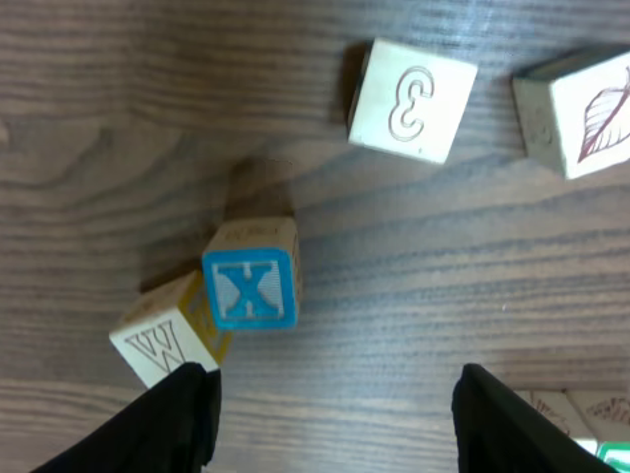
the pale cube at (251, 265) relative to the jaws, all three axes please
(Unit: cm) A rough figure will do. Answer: left by 2, up by 0, forward by 5
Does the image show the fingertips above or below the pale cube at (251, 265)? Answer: below
